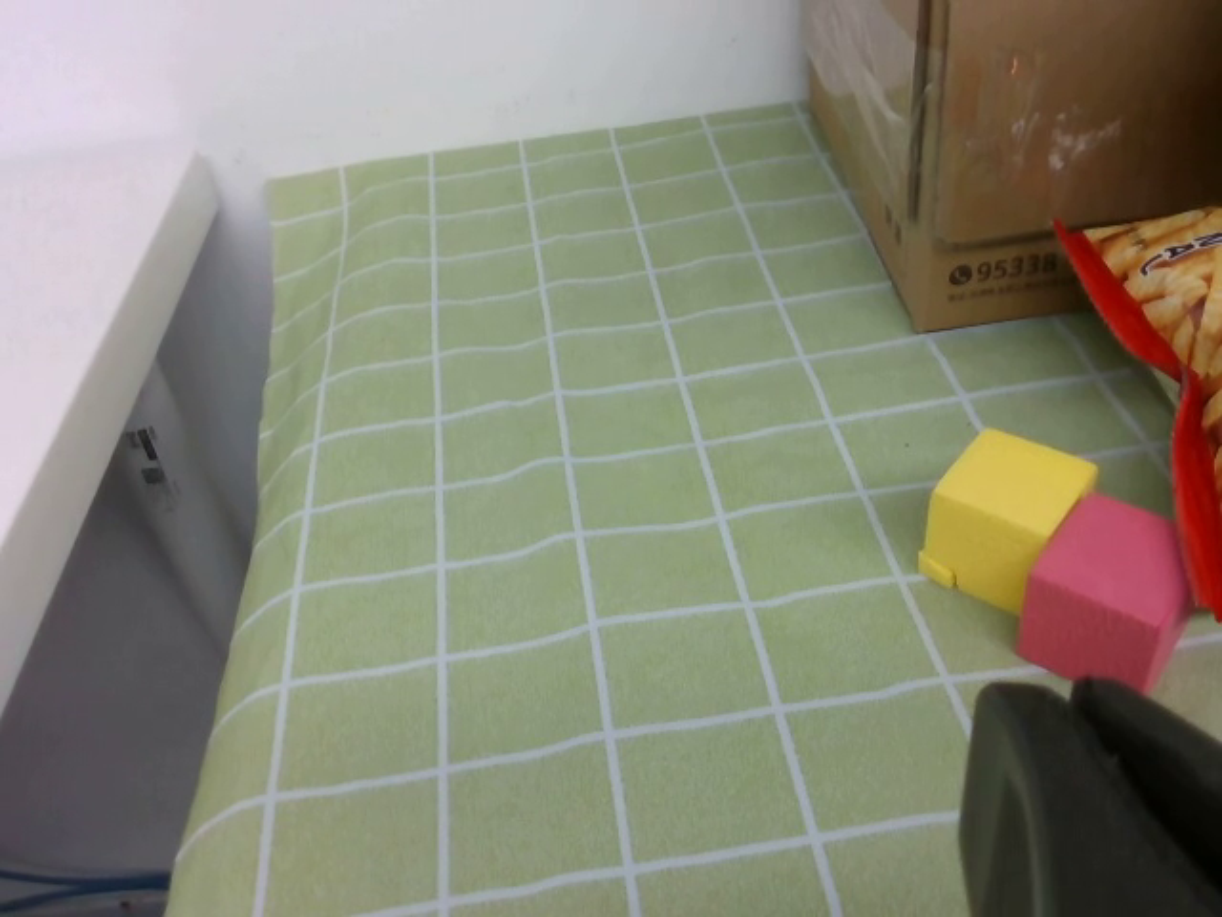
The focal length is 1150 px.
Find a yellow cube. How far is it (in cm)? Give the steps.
Position in the image: (1005, 514)
Opposite edges: (954, 588), (1039, 445)
Size in the image = sqrt((1039 - 954)^2 + (588 - 445)^2) = 166 px
True size ≈ 5.1 cm
Distance from the camera = focal length * true size / size in the image = 1150 * 5.1 / 166 = 35.3 cm
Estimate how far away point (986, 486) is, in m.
0.344
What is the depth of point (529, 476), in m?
0.427
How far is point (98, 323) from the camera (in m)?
0.501
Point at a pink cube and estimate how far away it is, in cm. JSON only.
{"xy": [1102, 591], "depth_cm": 30.9}
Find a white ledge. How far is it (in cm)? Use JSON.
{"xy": [79, 344], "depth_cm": 49.0}
